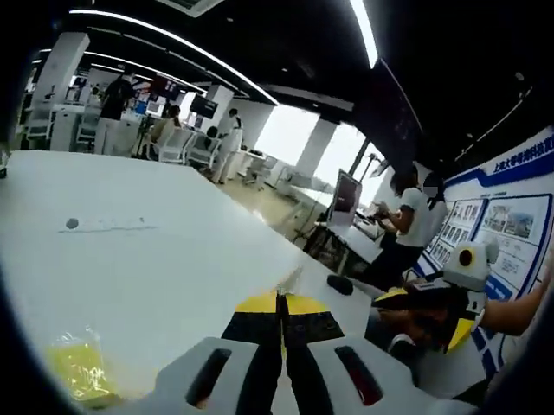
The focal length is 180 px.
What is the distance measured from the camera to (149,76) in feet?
12.123

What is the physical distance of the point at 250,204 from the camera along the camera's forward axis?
3.387 metres

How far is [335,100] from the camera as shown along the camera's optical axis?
3.606 m

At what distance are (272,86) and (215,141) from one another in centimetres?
292.7

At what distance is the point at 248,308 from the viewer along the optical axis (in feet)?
0.271

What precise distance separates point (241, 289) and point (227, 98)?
22.514 feet

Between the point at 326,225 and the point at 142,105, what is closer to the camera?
the point at 326,225

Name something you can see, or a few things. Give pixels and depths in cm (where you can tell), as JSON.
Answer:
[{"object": "wide white counter", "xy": [156, 259], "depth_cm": 30.8}, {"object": "clear crinkled bag", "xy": [77, 370]}]

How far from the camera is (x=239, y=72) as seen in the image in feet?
11.548

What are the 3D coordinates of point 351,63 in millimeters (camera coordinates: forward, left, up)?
(2135, -1142, 2349)

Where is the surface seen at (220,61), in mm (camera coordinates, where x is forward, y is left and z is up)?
(3025, 1382, 3327)

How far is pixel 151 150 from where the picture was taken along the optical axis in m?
2.003

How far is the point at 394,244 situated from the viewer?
3.920 feet

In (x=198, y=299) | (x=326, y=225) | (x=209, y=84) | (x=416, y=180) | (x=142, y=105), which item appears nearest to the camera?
(x=198, y=299)

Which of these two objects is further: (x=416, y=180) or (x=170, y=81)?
(x=170, y=81)

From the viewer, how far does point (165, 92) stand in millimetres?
2221

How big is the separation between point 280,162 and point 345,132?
6.824 feet

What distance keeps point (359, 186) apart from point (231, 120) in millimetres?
3091
